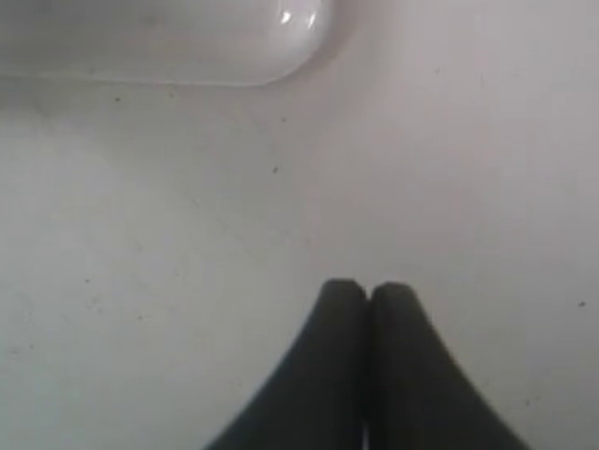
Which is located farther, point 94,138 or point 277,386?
point 94,138

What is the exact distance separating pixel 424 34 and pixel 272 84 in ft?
0.192

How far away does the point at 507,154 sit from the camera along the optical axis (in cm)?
28.5

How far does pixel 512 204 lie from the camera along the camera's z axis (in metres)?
0.286

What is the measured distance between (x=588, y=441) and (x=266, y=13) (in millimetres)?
190

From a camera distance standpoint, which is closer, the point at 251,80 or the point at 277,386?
the point at 277,386

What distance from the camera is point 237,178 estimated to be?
27.8cm

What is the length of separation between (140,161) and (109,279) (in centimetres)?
4.0

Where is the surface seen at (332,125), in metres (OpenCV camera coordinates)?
(0.012, -0.035, 0.280)

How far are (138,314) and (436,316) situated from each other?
0.102m

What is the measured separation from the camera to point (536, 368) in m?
0.287

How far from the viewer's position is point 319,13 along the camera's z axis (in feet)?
0.898

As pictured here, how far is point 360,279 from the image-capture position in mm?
282

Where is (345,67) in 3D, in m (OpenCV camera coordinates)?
(0.016, -0.056, 0.280)

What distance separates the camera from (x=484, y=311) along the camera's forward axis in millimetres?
286

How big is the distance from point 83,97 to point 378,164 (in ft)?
0.337

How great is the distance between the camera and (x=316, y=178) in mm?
280

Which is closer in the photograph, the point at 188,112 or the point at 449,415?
the point at 449,415

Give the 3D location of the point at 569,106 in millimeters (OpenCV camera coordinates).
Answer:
(100, -44, 287)

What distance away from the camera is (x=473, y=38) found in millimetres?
283

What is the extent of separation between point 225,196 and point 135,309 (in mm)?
47
